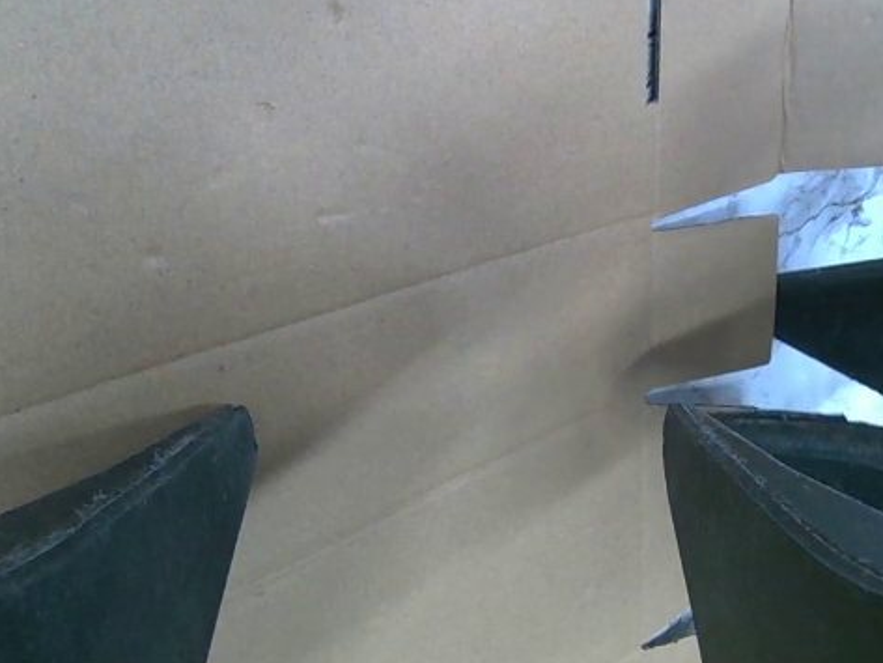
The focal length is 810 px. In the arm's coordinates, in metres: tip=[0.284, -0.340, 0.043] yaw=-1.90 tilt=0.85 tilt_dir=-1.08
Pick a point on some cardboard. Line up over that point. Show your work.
Cardboard: at (180, 137)
Spot straight below the gripper: (378, 380)
Error right in the image ≈ -0.036 m
Error up in the image ≈ 0.051 m
Image right, in the arm's axes = (cos(yaw), sin(yaw)) = (cos(-1.90), sin(-1.90)) = (-0.323, -0.946)
Image up, in the arm's axes = (-sin(yaw), cos(yaw)) = (0.946, -0.323)
Move = error right · image right + error up · image up = -0.036 · (-0.323, -0.946) + 0.051 · (0.946, -0.323) = (0.060, 0.018) m
Target = tip + move = (0.284, -0.340) + (0.060, 0.018) = (0.344, -0.322) m
Length of the move = √(0.060² + 0.018²) = 0.063 m
Already lined up (within 0.02 m)? 0.063 ≥ 0.02, so no
